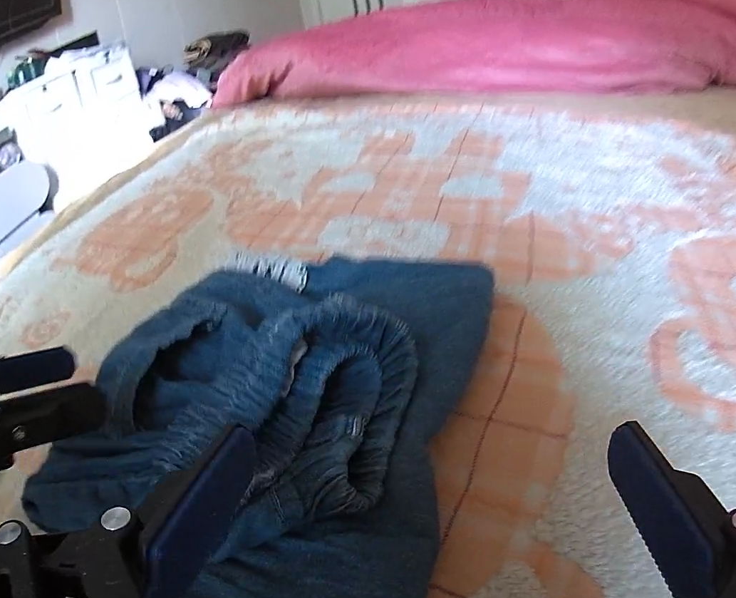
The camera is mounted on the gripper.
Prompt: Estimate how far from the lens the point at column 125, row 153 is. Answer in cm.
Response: 144.7 centimeters

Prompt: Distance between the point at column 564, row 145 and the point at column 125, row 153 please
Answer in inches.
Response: 62.7 inches

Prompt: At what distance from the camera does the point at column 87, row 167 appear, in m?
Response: 1.299 meters

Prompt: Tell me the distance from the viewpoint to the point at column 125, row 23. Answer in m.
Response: 1.576 meters

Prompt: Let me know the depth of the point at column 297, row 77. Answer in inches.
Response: 32.4 inches

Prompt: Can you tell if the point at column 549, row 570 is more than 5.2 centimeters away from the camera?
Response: yes

